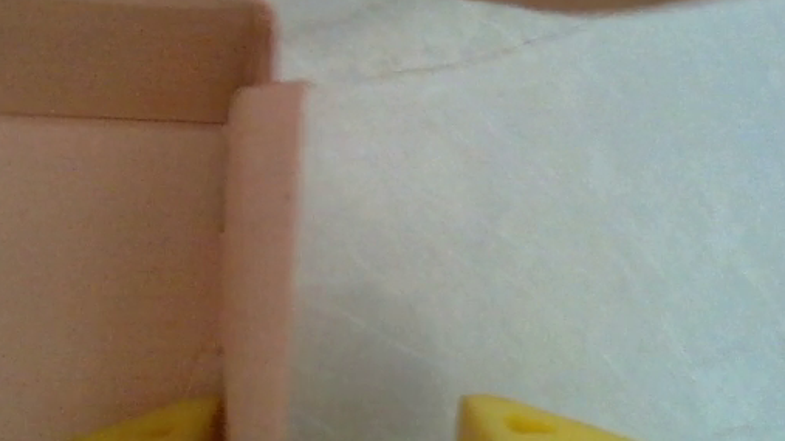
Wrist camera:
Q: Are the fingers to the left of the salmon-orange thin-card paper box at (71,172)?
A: No.
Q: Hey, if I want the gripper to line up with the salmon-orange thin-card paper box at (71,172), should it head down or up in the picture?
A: Up.
